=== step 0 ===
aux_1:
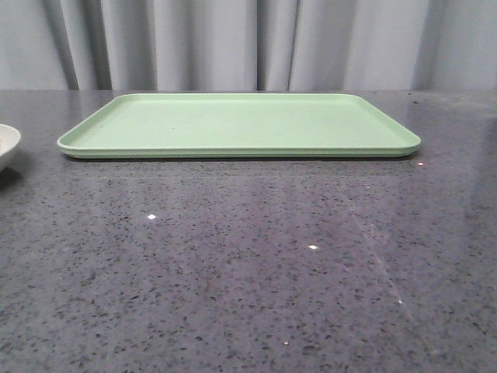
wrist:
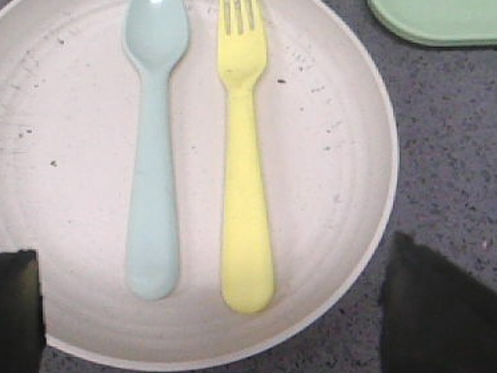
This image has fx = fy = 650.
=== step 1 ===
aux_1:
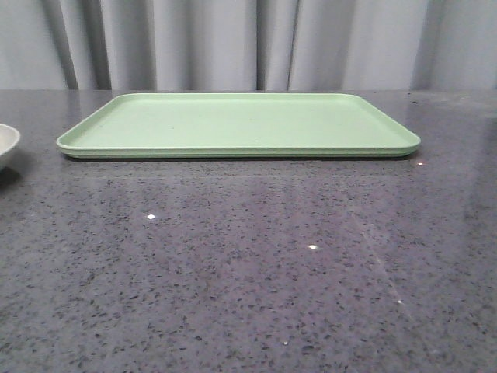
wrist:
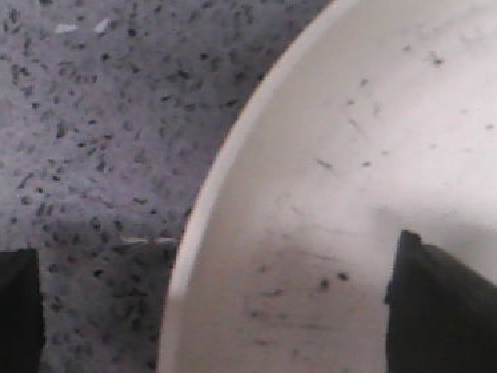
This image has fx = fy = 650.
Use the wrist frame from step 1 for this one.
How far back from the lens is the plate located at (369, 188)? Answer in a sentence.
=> The plate located at (369, 188) sits about 13.9 centimetres away.
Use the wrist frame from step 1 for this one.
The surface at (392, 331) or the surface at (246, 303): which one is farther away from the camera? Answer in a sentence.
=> That's the surface at (246, 303).
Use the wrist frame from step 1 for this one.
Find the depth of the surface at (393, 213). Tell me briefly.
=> Estimated at 14.0 centimetres.
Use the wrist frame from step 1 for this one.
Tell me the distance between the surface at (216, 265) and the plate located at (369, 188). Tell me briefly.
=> Close to 3.6 centimetres.
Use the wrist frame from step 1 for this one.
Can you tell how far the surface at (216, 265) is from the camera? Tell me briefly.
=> Around 13.6 centimetres.
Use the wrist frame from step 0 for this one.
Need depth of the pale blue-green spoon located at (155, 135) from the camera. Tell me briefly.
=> Approximately 29.8 centimetres.
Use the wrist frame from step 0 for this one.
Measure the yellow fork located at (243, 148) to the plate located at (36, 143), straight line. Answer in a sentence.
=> It's about 9.6 centimetres.
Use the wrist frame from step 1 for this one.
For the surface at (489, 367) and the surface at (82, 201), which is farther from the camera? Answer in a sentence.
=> The surface at (82, 201) is further away.
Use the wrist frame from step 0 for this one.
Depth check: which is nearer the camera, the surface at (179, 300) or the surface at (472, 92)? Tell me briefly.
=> Going with the surface at (179, 300).
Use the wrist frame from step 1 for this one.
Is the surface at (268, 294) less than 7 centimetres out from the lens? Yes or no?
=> no
